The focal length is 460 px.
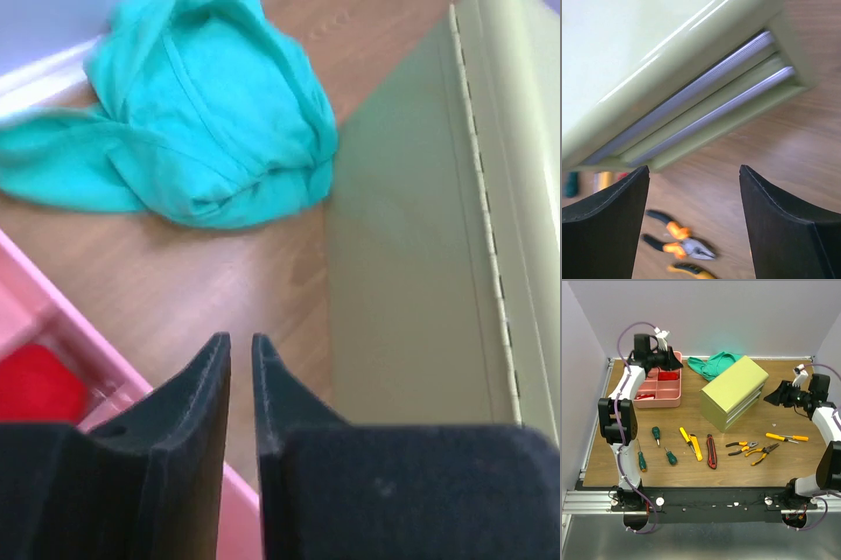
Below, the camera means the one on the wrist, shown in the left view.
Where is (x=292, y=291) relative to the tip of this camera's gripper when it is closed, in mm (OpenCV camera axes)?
(24, -11, 243)

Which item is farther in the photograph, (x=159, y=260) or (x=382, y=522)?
(x=159, y=260)

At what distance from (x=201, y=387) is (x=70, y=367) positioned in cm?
22.4

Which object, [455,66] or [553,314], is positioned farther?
[455,66]

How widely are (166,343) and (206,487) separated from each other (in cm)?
24.6

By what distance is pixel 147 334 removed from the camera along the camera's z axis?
32.8 cm

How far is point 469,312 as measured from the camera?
25.5cm

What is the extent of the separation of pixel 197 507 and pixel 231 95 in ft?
1.136

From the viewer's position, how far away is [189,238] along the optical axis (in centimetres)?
36.4

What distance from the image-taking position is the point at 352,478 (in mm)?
31

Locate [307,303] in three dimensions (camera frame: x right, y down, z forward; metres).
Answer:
(0.023, 0.021, 0.394)

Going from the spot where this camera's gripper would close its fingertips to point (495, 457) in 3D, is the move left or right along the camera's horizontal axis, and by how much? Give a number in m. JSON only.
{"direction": "right", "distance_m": 0.029}

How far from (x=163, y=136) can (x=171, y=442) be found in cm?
29.8

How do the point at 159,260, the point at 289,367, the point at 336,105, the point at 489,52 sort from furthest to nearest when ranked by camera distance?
the point at 336,105 > the point at 289,367 > the point at 159,260 > the point at 489,52

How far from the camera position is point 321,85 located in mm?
478

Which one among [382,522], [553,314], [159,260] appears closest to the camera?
[382,522]

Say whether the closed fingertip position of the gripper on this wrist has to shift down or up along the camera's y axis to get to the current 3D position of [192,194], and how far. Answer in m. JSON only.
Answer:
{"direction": "up", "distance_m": 0.080}

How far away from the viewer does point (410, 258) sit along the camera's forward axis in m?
0.309

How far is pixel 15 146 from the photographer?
0.999 ft

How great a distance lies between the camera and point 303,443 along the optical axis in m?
0.034

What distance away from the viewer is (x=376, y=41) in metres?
0.538

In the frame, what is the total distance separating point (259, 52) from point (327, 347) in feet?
0.890

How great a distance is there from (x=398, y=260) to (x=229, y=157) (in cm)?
14.5

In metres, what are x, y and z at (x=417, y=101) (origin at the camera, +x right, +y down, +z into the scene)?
(0.094, -0.121, 0.314)

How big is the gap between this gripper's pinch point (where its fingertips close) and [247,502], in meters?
0.142

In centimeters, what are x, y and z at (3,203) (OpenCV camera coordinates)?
(-19.3, -5.4, 31.0)

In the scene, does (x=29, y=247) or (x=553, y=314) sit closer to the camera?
(x=553, y=314)
